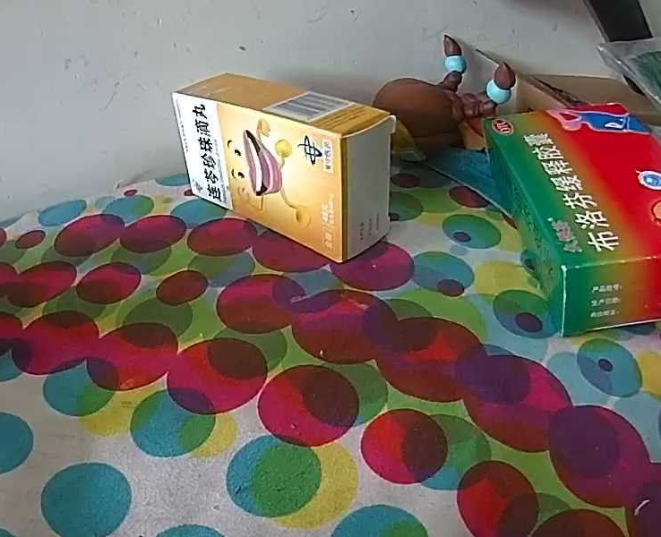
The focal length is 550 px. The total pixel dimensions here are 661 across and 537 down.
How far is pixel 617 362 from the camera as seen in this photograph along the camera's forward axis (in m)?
0.17

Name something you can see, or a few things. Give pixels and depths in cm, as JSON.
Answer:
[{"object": "green-and-red box", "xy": [624, 221], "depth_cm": 16.9}, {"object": "dotted cloth", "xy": [185, 516], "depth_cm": 12.1}, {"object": "yellow medicine box", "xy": [284, 167], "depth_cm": 19.6}]

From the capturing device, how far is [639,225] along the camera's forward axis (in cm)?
16.5

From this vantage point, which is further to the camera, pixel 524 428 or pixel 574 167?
pixel 574 167

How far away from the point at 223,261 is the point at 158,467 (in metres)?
0.09

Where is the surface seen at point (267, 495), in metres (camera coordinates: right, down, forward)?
(-0.014, 0.055, 0.127)

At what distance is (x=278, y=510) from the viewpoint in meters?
0.12

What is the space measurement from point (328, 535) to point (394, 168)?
0.593 feet

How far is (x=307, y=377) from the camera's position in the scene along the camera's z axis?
0.519ft

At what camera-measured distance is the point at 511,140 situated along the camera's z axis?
8.64 inches

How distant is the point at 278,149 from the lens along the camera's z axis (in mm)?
193

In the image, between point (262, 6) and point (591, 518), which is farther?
point (262, 6)

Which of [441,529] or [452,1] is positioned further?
[452,1]

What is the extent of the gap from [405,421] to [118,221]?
0.15 meters

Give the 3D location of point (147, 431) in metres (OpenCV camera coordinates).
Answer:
(-0.050, 0.045, 0.141)

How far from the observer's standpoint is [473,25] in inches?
10.69

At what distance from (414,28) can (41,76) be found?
179 mm

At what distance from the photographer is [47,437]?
138 millimetres
